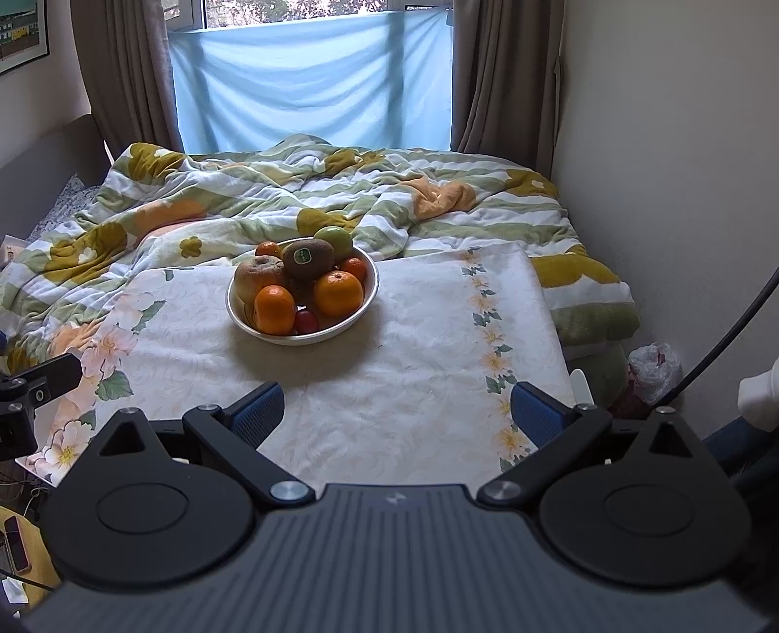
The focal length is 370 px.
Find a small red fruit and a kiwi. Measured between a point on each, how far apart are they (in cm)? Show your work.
Small red fruit: pixel (306, 324), depth ≈ 39.7 cm
Kiwi: pixel (309, 258), depth ≈ 41.2 cm
Offset across the image ≈ 7.5 cm
Depth offset = 41.2 − 39.7 = 1.5 cm
Total distance = √(offset across the image² + depth offset²) = √(7.5² + 1.5²) = 7.6 cm
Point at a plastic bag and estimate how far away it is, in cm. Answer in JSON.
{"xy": [656, 368], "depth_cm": 67.0}
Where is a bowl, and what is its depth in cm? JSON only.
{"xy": [236, 310], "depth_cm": 41.3}
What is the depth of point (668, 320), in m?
0.695
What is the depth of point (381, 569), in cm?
3.9
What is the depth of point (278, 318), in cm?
37.3
